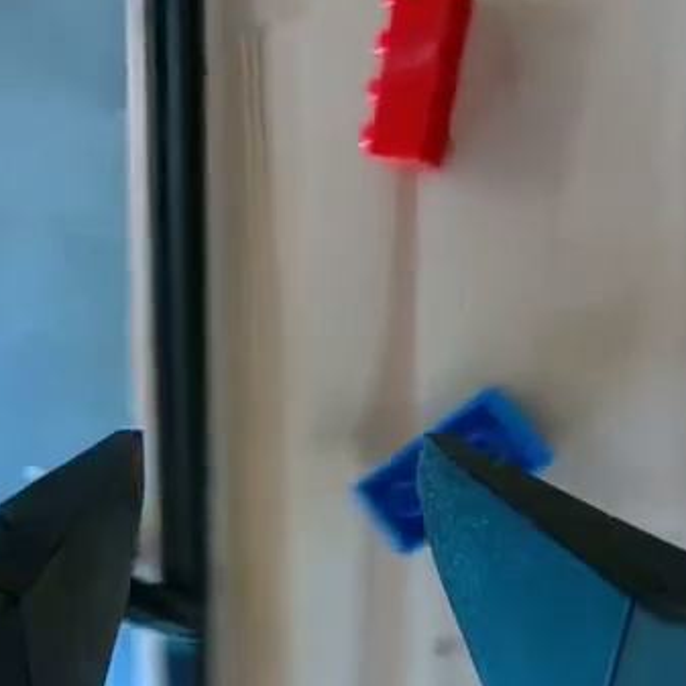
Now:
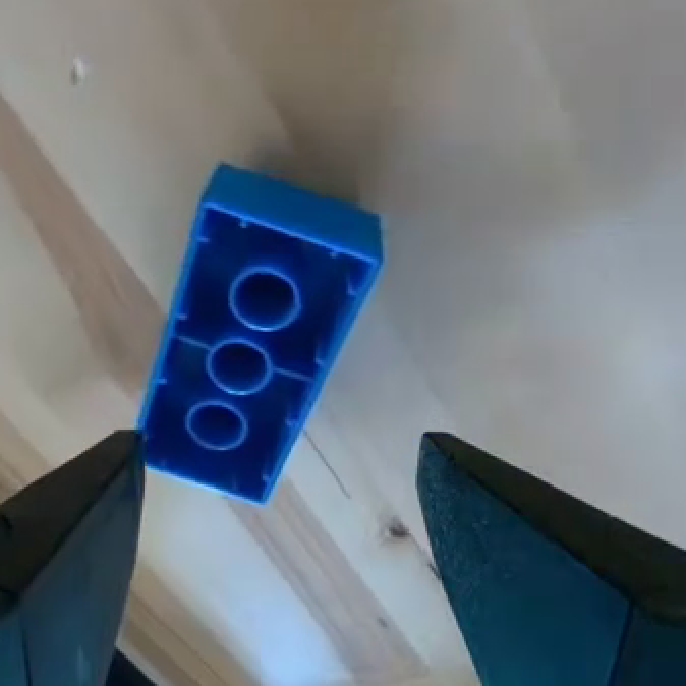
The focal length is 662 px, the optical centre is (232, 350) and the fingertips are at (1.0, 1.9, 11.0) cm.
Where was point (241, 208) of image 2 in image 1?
[498, 405]
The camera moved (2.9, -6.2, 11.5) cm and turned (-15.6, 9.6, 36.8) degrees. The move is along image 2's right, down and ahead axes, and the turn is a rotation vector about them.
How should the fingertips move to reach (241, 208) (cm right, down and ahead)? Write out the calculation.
Match in image 1: (498, 405)
Lens distortion: small
Without the rotation = (498, 405) rotated by (15.6, -9.6, -36.8) degrees = (316, 100)
Disparity in y = 100 - 208 = -108 px
Pixels from centre = 100 - 350 = -250 px
Depth = (focal length * move down - pixels from centre * move ahead) / disparity = (662 * (-6.2) - (-250) * 11.5) / (-108) = (-4104.4 - (-2875)) / (-108) = -1229.4 / (-108) = 11.4 cm
Right of the camera = (x - centre x) * depth / focal length = (241 - 232) * 11.4 / 662 = 0.2 cm
Down from the camera = (y - centre y) * depth / focal length = (208 - 350) * 11.4 / 662 = -2.4 cm
From the fingertips = (right, down, depth) - fingertips = (0.2, -2.4, 11.4) - (1.0, 1.9, 11.0) = (-0.8, -4.3, 0.4) cm
Would the fingertips close on that exact spot? no
